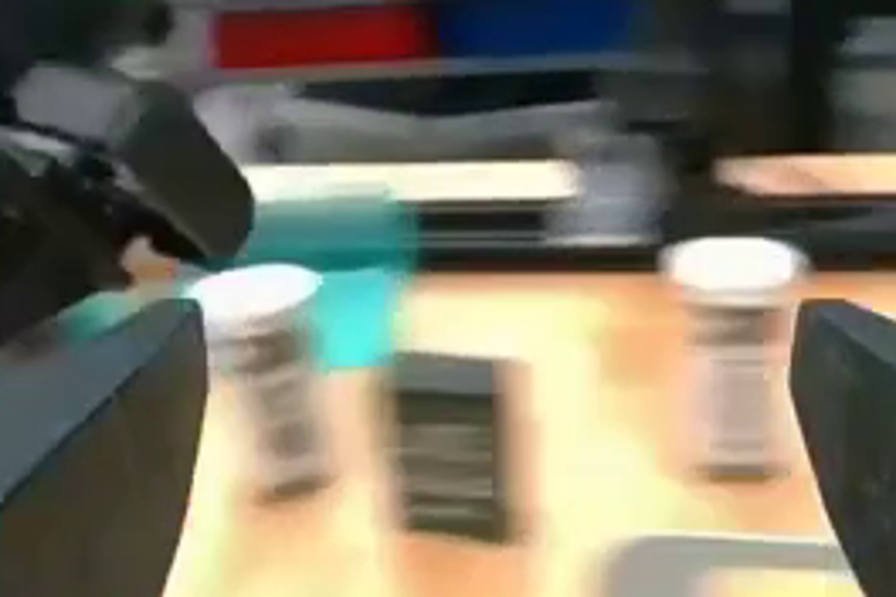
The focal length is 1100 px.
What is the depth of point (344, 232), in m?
0.707
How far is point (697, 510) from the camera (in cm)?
50.0
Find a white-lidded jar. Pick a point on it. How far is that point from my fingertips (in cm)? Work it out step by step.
Where the fingertips would meet: at (494, 365), depth ≈ 11.0 cm
White-lidded jar: at (734, 276), depth ≈ 47.9 cm
Ahead = object depth - fingertip depth = 47.9 - 11.0 = 36.9 cm
Right of the fingertips ≈ 13.9 cm
Down from the fingertips ≈ 2.6 cm
Straight-line distance = √(ahead² + right² + down²) = √(36.9² + 13.9² + 2.6²) = 39.5 cm
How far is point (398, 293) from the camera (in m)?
0.705
